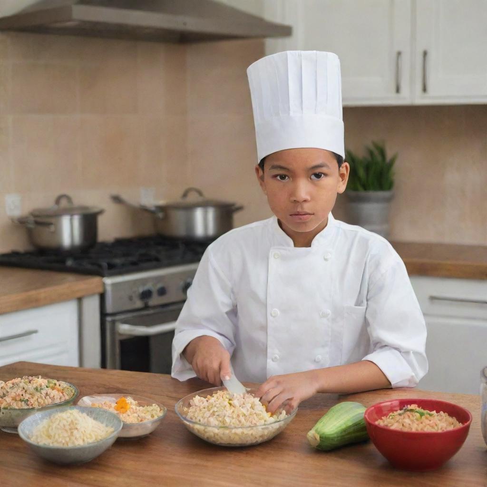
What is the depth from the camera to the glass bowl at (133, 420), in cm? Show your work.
Edge pixels: (77, 404), (161, 405)
Actual size across the view ≈ 12.8 cm
Size in pixels = √((161 − 77)² + (405 − 404)²) = 84 px
Focal length ≈ 760 px
Depth = focal length × actual size / size in pixels = 760 × 12.8 / 84 = 115.8 cm
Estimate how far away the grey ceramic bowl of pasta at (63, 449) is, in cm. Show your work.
Edge pixels: (18, 429), (121, 429)
Actual size across the view ≈ 14.6 cm
Size in pixels = 121 − 18 = 103 px
Depth = focal length × actual size / size in pixels = 760 × 14.6 / 103 = 107.7 cm
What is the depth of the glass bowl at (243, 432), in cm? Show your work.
Edge pixels: (176, 403), (279, 433)
Actual size across the view ≈ 15.8 cm
Size in pixels = √((279 − 176)² + (433 − 403)²) = 107 px
Depth = focal length × actual size / size in pixels = 760 × 15.8 / 107 = 112.2 cm
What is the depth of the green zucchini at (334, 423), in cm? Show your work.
Edge pixels: (306, 435), (368, 435)
Actual size across the view ≈ 9.1 cm
Size in pixels = 368 − 306 = 62 px
Depth = focal length × actual size / size in pixels = 760 × 9.1 / 62 = 111.5 cm
